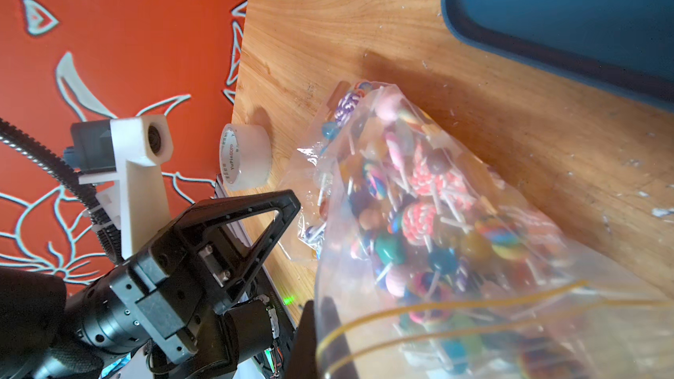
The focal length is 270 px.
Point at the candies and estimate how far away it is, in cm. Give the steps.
Location: (416, 218)
Endpoints: (402, 220), (433, 225)
Size in pixels = √((433 − 402)² + (225 − 220)²) = 31 px
Physical size ≈ 1.7 cm
Depth = focal length × physical size ÷ size in pixels = 270 × 1.7 ÷ 31 = 14.8 cm
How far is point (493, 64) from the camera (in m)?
0.160
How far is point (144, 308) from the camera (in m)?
0.148
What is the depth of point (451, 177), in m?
0.141
